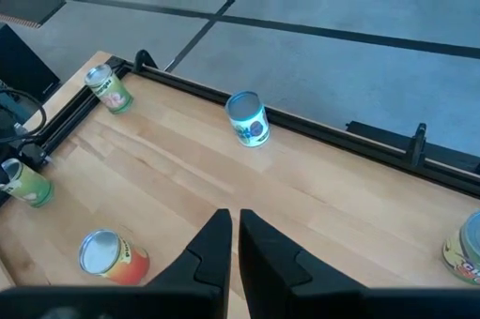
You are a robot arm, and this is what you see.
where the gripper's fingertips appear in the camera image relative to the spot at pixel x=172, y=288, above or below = above
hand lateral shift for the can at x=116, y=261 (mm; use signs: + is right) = -143
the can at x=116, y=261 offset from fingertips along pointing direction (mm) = 263
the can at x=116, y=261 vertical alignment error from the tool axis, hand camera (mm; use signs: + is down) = 223
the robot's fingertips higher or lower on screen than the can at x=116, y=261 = higher
